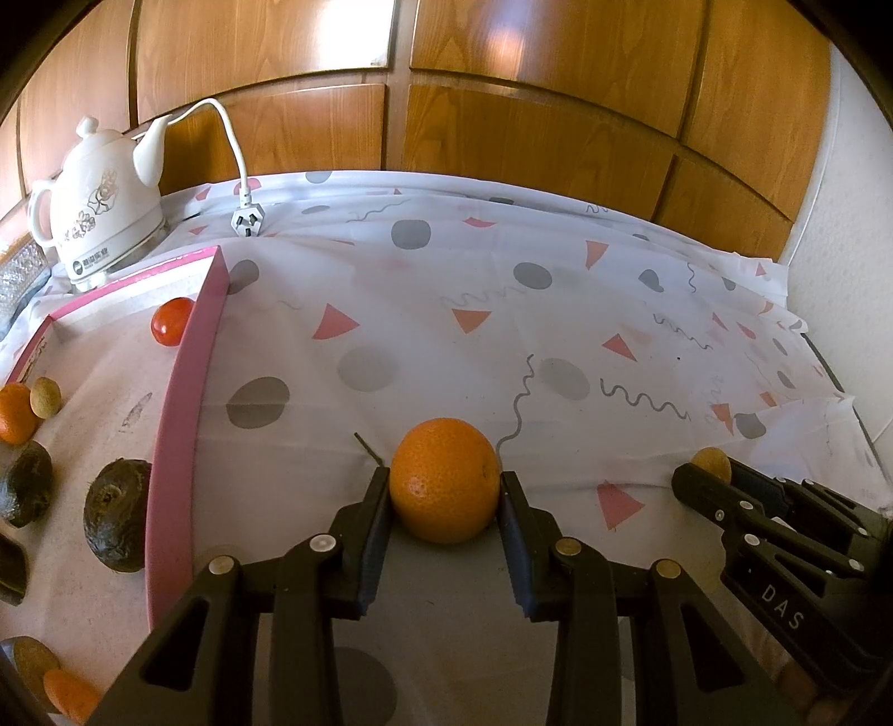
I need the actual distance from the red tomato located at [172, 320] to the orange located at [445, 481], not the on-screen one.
162 millimeters
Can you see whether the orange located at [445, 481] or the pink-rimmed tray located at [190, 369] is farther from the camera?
the pink-rimmed tray
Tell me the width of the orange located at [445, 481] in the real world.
35 millimeters
